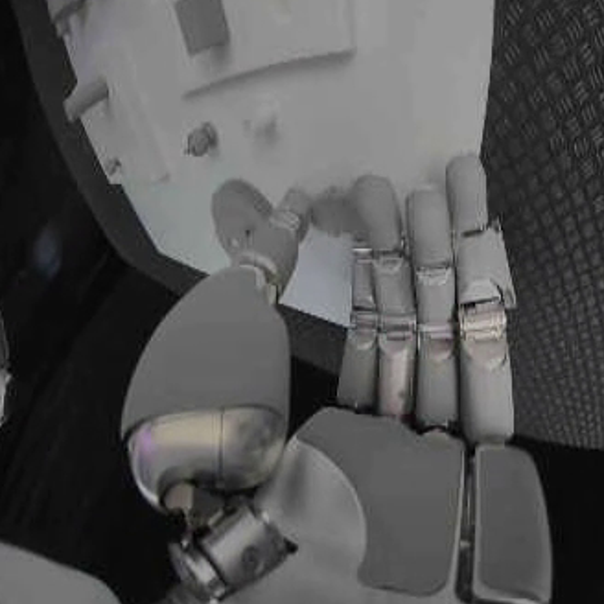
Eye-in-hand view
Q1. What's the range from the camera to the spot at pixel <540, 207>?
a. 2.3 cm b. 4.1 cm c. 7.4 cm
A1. c. 7.4 cm

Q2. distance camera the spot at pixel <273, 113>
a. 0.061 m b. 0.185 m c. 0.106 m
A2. c. 0.106 m

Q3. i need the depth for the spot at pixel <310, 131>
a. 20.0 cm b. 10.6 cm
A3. b. 10.6 cm

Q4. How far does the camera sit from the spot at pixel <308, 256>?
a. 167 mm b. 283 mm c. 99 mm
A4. a. 167 mm

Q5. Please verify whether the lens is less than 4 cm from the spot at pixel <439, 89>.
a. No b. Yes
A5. a. No

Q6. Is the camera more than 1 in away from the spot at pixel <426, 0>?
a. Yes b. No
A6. a. Yes

